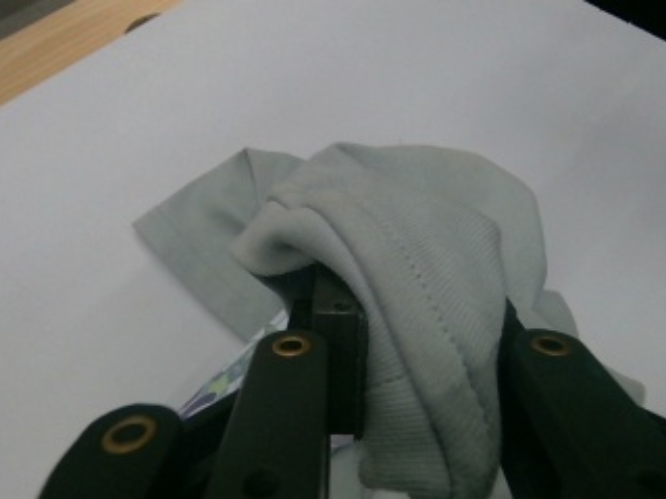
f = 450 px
lens-to-surface at (x=167, y=165) distance	29.0 cm
depth reading for the surface at (x=331, y=94)	31.3 cm
sensor-to-surface at (x=542, y=441) distance	5.9 cm
the surface at (x=477, y=71) distance from lens	32.0 cm
